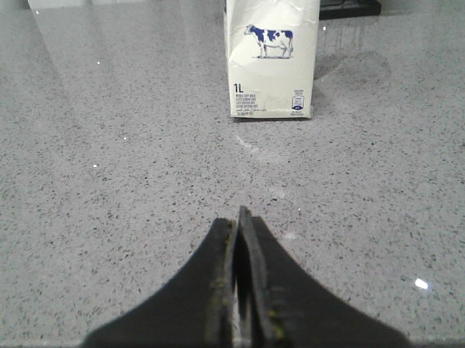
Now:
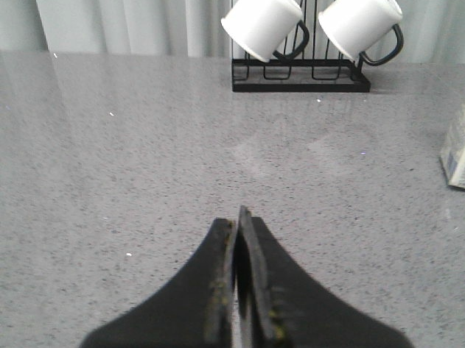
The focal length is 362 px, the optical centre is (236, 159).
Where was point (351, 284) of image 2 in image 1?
[372, 208]
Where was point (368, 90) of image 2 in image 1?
[379, 13]
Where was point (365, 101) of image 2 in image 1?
[376, 23]
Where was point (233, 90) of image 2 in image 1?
hidden
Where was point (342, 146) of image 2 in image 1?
[353, 70]
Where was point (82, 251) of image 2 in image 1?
[70, 199]
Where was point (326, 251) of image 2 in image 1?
[340, 177]
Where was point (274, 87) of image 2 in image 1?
hidden
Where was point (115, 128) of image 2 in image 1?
[102, 76]
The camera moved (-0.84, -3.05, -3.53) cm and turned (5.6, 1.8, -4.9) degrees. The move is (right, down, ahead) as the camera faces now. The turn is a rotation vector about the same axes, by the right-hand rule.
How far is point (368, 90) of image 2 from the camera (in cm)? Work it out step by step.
In image 1: (379, 13)
Lens distortion: small
Without the rotation = (379, 13) rotated by (-5.6, -1.8, 4.9) degrees = (372, 66)
Shift in y = 66 − 90 = -24 px
Pixels from centre = 66 − 159 = -93 px
Depth = (focal length × move down − pixels from centre × move ahead) / shift = (362 × (-3.05) − (-93) × (-3.53)) / (-24) = (-1104.1 − 328.29) / (-24) = -1432.39 / (-24) = 59.7 cm
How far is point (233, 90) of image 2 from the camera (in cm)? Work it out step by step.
In image 1: hidden, so can't triangulate
Depth by eye ≈ 58.6 cm
